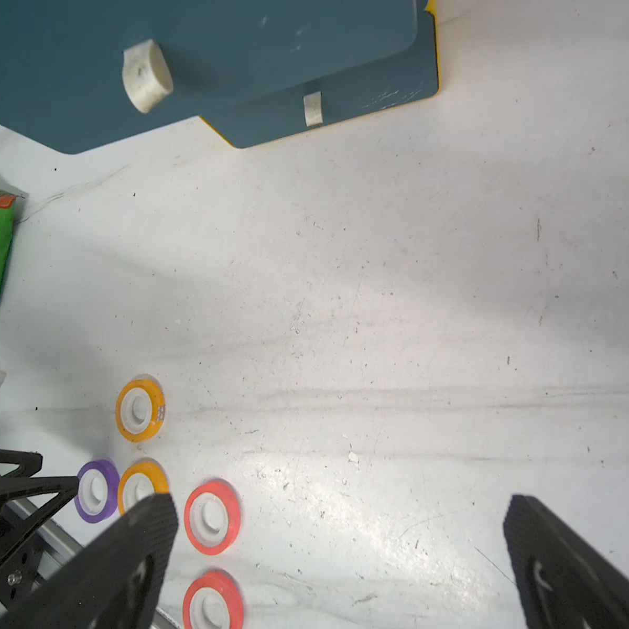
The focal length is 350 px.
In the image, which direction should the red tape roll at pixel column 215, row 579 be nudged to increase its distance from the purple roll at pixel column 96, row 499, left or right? right
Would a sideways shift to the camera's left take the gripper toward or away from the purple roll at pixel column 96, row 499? toward
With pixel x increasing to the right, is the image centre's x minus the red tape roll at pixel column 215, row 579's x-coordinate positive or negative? positive
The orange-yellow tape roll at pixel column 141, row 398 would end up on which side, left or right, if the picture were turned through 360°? left
